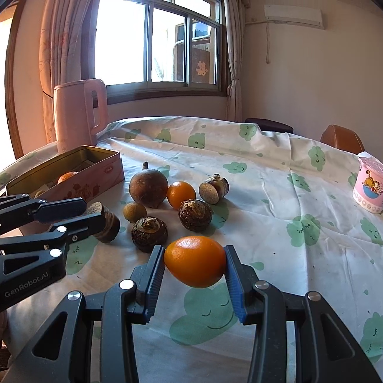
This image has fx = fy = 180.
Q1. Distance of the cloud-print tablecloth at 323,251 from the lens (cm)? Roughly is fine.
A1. Looks like 16 cm.

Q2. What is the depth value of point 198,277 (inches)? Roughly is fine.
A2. The depth is 4 in.

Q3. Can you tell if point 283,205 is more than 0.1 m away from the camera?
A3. yes

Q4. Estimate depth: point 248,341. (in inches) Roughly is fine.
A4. Roughly 4 in.

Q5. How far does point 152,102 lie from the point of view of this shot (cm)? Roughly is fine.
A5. 140 cm.

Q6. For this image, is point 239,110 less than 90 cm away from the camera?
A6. no

